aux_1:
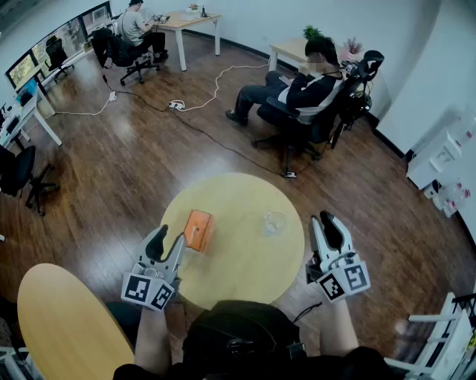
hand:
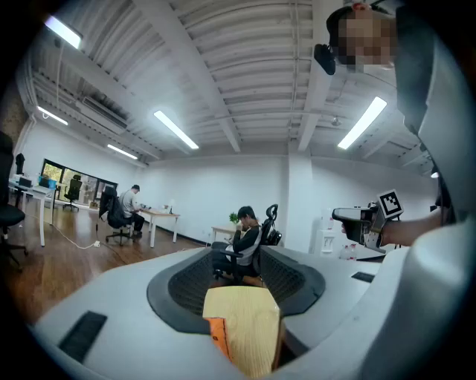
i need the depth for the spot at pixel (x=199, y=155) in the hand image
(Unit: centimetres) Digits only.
311
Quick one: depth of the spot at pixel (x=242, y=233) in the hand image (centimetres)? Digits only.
130
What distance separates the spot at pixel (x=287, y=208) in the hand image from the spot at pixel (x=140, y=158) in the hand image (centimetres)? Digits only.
556
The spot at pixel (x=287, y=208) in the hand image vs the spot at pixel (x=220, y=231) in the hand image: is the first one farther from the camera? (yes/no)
yes
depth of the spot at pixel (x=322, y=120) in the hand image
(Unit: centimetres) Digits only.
164
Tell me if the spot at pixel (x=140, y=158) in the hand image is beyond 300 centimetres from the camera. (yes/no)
yes
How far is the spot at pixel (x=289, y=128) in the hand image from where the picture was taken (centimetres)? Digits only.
205
